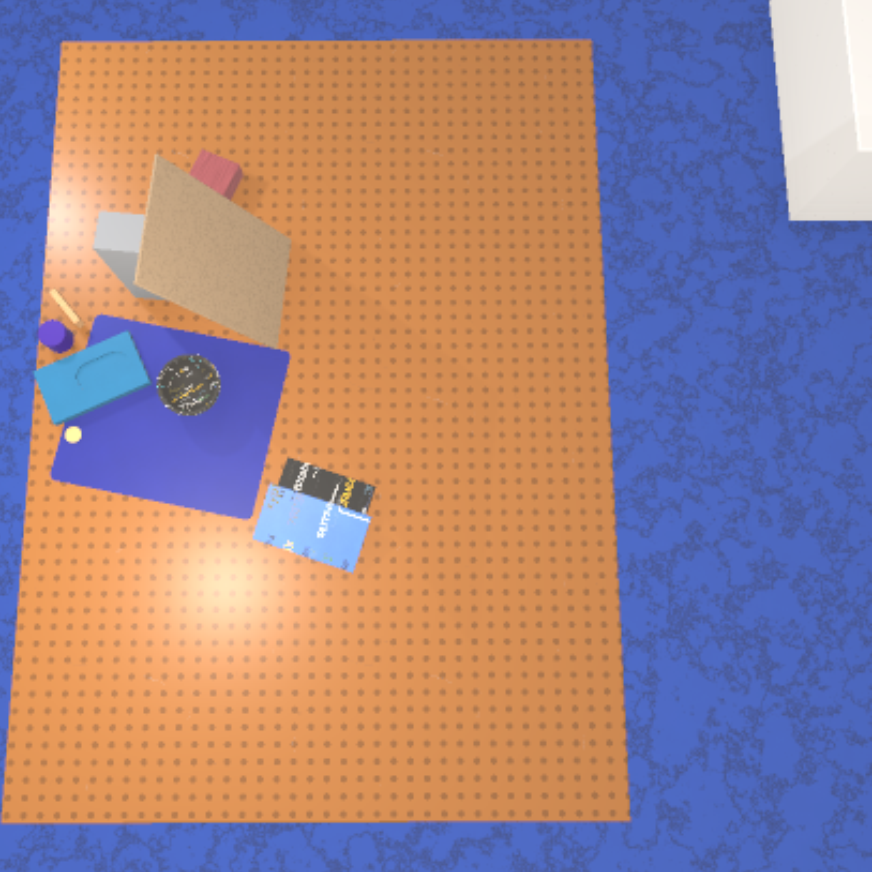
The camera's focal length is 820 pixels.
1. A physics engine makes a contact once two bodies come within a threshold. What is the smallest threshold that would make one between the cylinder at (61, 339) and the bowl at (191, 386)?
about 15.2cm
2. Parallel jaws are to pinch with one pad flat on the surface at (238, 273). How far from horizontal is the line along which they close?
about 34°
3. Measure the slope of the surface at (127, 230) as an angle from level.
about 0°
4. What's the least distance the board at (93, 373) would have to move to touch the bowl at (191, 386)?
about 2.3cm
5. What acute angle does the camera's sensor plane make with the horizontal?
about 12°
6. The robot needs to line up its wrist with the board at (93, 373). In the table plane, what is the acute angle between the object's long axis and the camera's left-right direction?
about 25°
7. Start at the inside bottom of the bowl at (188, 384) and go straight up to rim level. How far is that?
about 3.5cm
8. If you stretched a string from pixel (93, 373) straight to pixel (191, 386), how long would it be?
about 14.4cm
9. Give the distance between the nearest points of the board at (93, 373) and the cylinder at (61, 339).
about 1.3cm
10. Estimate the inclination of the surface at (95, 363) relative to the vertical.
about 84°
